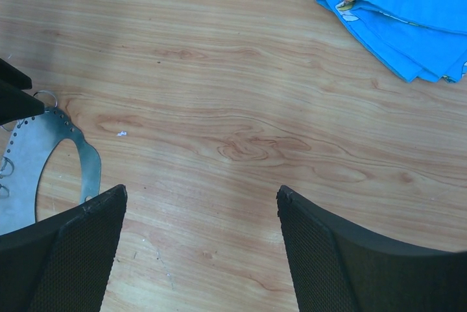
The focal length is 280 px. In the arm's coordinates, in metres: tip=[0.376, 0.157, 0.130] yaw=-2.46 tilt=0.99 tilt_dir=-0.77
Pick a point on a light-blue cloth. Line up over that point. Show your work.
Light-blue cloth: pixel (425, 36)
Spot straight below the gripper: (226, 189)
Gap right in the image: about 0.165 m
Gap up in the image: about 0.125 m
Image right, in the arm's axes = (cos(yaw), sin(yaw)) = (cos(-2.46), sin(-2.46)) = (-0.777, -0.630)
Image up, in the arm's axes = (-sin(yaw), cos(yaw)) = (0.630, -0.777)
Move = gap right * image right + gap up * image up = 0.165 * (-0.777, -0.630) + 0.125 * (0.630, -0.777) = (-0.049, -0.201) m
Target = tip + move = (0.376, 0.157) + (-0.049, -0.201) = (0.327, -0.044) m
Length of the move = sqrt((-0.049)^2 + (-0.201)^2) = 0.207 m
Already lined up (within 0.02 m)? 0.207 >= 0.02, so no
